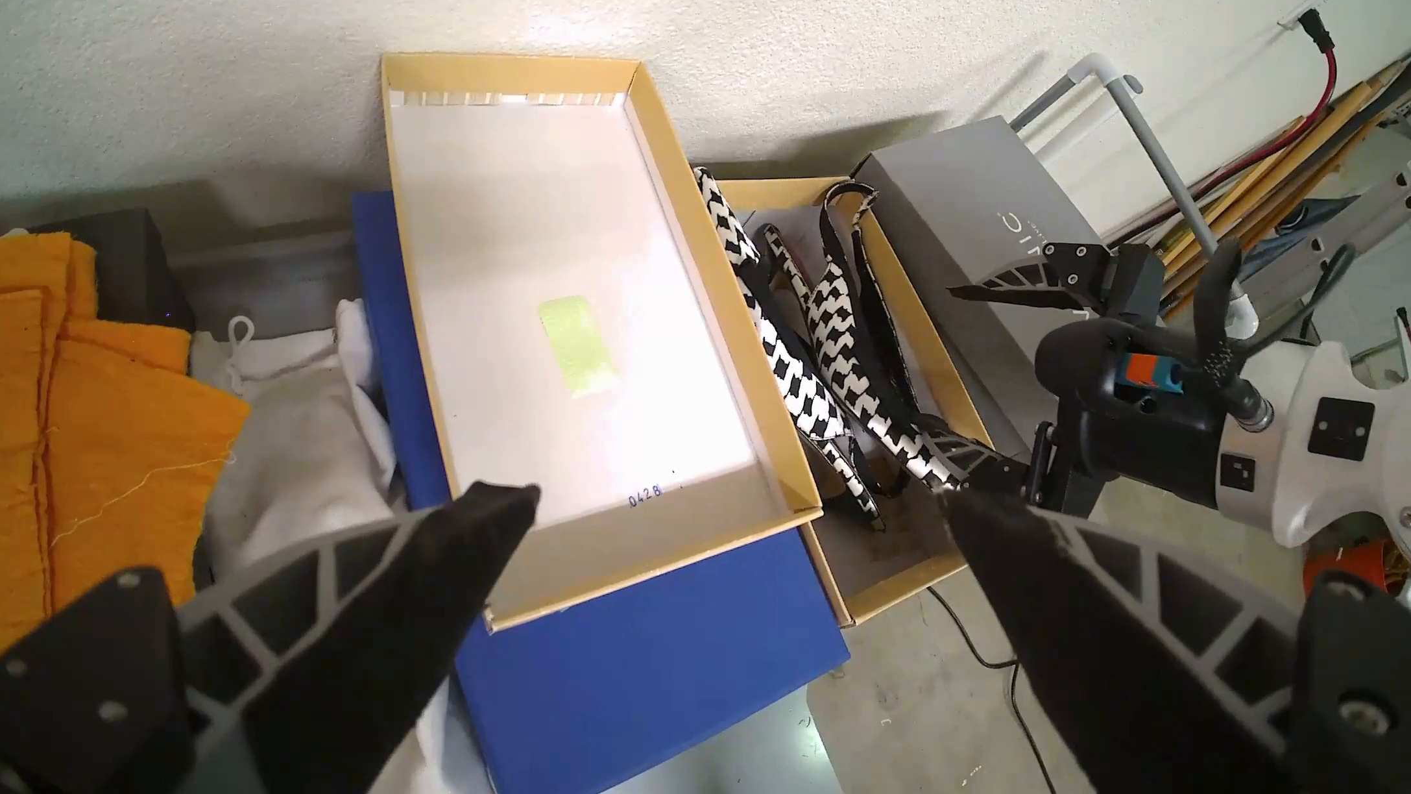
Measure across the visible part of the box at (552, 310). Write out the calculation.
True span ≈ 15.6 cm
Opposite edges: (420, 348), (727, 262)
Span in the image = √((727 − 420)² + (348 − 262)²) = 319 px
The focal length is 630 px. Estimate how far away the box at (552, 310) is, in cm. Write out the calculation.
Depth = focal length × true span ÷ span in the image = 630 × 15.6 ÷ 319 = 30.8 cm
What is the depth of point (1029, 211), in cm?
49.2
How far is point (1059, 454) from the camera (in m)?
0.276
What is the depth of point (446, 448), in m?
0.250
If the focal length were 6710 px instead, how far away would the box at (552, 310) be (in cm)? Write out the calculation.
Depth = focal length × true span ÷ span in the image = 6710 × 15.6 ÷ 319 = 328.1 cm
